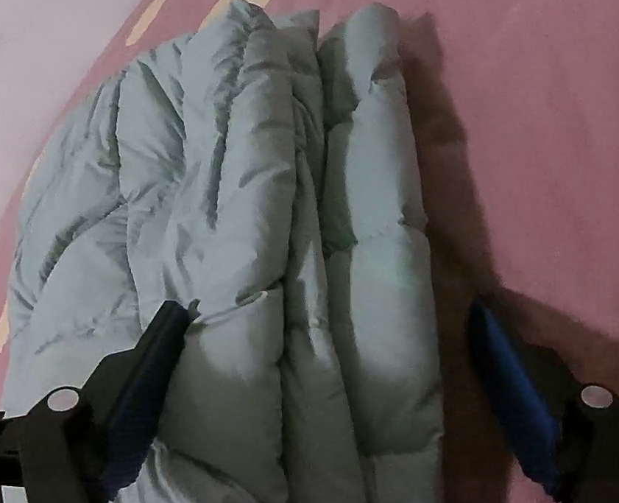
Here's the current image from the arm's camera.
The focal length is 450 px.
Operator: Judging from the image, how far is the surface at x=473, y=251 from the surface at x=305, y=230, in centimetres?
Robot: 5 centimetres
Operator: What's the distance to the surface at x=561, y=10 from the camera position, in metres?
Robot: 0.14 metres
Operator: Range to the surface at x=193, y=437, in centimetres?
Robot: 10 centimetres
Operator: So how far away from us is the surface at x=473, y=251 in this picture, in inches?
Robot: 5 inches
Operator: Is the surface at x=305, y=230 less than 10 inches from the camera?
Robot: yes
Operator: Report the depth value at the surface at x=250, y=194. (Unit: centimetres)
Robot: 12 centimetres
